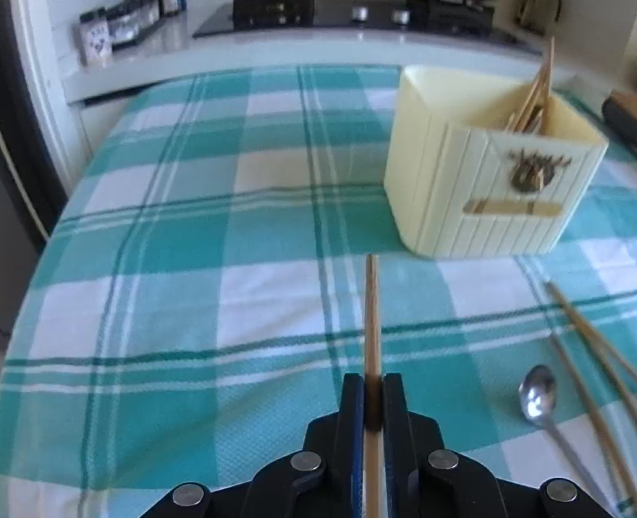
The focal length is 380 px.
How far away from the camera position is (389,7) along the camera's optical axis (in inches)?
33.31

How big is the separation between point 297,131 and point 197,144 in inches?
4.93

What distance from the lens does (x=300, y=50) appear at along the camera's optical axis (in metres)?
0.592

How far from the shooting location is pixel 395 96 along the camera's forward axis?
54.3 cm

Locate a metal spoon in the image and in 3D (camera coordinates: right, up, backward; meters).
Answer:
[542,411], at (0.146, -0.100, -0.205)

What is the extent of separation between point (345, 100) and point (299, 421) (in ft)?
1.495

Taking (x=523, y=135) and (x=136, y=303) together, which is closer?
(x=523, y=135)

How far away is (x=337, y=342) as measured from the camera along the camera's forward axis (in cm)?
25.9

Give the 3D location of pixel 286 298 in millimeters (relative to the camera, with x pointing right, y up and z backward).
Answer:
(-24, -29, -285)

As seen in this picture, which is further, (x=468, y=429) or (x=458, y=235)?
(x=458, y=235)

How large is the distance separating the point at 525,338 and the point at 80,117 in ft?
2.634

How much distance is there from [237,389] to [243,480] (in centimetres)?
6.1

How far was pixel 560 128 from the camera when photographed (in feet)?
0.949

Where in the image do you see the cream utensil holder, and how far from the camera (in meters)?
(487, 176), 0.248 meters

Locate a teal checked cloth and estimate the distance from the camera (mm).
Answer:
[224, 263], 309 mm

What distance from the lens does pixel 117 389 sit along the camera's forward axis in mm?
232

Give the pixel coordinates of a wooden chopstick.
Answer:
[371, 312]

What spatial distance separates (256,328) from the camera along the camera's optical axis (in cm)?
26.6

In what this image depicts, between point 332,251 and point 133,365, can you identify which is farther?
point 332,251

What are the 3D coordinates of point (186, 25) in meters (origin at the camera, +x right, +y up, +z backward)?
(-0.322, 0.540, -0.730)

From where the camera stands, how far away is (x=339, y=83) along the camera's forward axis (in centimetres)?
56.8
